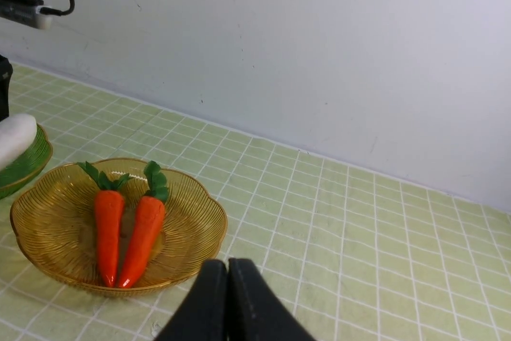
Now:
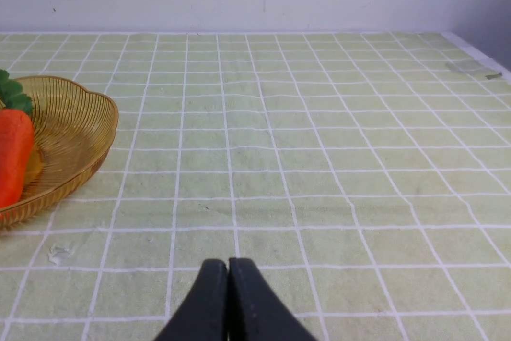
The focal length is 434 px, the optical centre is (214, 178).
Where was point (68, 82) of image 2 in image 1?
[197, 184]
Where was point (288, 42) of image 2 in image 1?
[383, 187]
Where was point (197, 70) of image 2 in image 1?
[297, 192]
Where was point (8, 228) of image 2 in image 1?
[130, 296]
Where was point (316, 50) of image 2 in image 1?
[406, 203]
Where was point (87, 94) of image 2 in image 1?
[208, 199]
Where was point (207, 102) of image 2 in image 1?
[296, 228]
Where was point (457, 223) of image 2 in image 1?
out of view
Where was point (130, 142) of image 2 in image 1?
[227, 247]
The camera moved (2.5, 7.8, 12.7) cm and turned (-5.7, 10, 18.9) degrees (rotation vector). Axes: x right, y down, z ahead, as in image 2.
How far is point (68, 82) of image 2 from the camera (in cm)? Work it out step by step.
Match in image 1: (197, 184)
Lens distortion: small
Corrected for the turn = (197, 184) rotated by (5.7, -10, -18.9) degrees = (117, 159)
Disparity in y = 159 - 82 = 77 px
Pixels from centre = 159 - 178 = -19 px
Depth = (focal length × move down - pixels from centre × move ahead) / disparity = (434 × 7.8 - (-19) × 12.7) / 77 = (3385.2 - (-241.3)) / 77 = 3626.5 / 77 = 47.1 cm
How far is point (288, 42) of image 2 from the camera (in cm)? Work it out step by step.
Match in image 1: (383, 187)
Lens distortion: small
Corrected for the turn = (383, 187) rotated by (5.7, -10, -18.9) degrees = (290, 104)
Disparity in y = 104 - 42 = 62 px
Pixels from centre = 104 - 178 = -74 px
Depth = (focal length × move down - pixels from centre × move ahead) / disparity = (434 × 7.8 - (-74) × 12.7) / 62 = (3385.2 - (-939.8)) / 62 = 4325 / 62 = 69.8 cm
